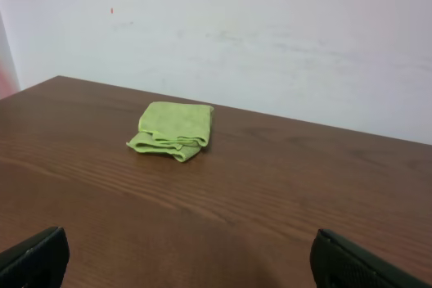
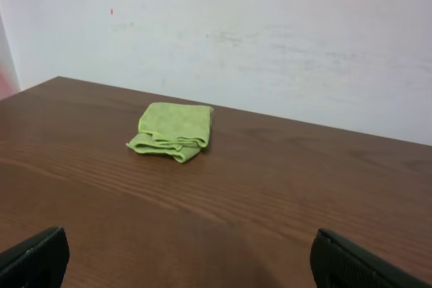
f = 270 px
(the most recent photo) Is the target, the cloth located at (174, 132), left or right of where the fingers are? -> My answer: left.
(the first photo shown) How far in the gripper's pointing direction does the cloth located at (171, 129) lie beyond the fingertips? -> Around 0.344 m to go.
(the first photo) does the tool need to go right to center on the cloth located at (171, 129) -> Nope.
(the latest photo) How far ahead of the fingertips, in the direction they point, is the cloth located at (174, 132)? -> Around 0.338 m to go.
